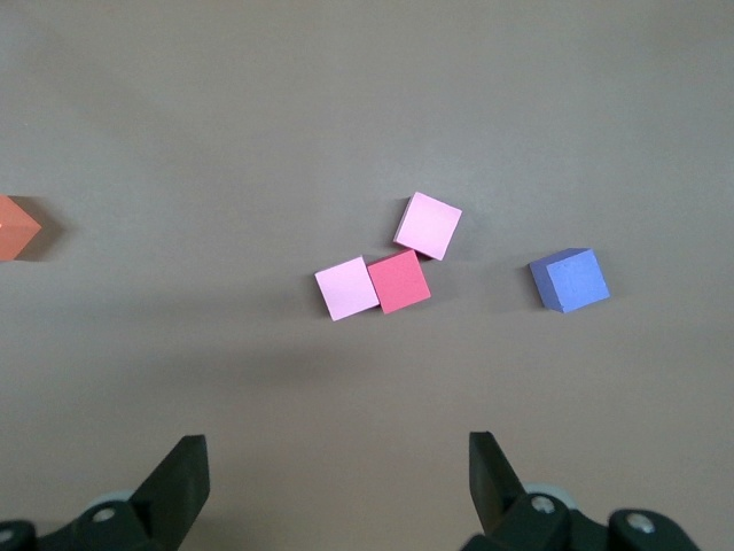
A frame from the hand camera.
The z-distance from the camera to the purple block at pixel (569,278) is 51.8 cm.
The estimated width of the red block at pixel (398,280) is 5.9 cm.
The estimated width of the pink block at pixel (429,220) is 6.0 cm.
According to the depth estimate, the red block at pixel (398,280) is 51.9 cm from the camera.
